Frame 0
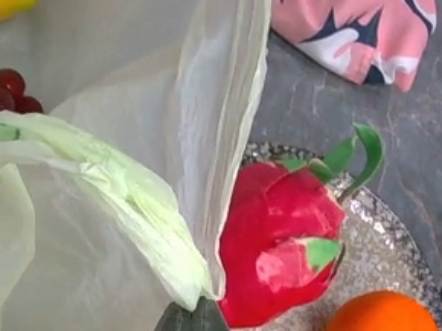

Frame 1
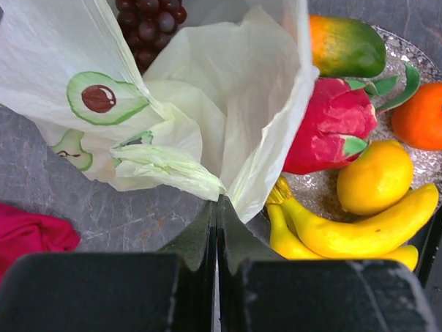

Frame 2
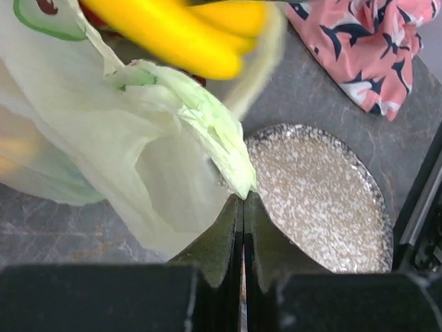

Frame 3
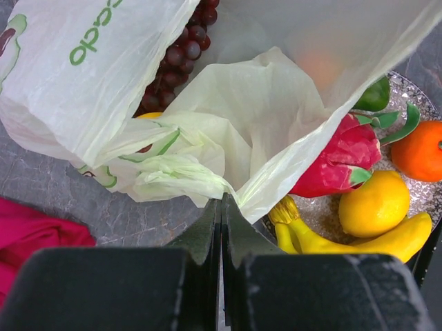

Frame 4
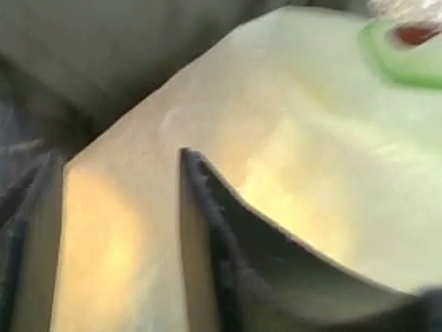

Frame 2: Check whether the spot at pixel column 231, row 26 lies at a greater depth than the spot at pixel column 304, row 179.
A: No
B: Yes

A

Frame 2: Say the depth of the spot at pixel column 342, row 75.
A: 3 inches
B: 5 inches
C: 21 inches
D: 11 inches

C

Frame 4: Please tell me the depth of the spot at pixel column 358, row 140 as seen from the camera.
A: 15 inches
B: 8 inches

B

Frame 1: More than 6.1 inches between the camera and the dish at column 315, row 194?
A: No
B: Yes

B

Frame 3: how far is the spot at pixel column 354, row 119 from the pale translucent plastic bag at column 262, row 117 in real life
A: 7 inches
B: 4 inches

B

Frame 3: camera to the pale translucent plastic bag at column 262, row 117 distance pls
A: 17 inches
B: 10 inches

B

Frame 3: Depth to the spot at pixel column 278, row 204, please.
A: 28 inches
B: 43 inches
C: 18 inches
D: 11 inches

D

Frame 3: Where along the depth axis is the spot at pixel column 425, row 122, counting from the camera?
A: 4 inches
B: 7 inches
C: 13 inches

C

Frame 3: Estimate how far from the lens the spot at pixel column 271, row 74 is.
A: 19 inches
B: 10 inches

B

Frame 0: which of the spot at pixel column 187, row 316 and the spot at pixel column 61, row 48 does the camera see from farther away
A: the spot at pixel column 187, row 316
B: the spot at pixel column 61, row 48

B

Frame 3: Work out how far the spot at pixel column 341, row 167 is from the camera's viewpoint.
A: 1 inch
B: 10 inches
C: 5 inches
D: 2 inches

B

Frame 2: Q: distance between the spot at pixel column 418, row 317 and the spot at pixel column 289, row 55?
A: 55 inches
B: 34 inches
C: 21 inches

C

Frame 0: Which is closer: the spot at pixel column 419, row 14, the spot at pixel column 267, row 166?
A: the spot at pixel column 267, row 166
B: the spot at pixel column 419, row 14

A

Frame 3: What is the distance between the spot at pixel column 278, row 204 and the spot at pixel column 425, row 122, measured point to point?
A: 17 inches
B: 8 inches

B

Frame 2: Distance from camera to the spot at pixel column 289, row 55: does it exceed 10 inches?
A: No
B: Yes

B

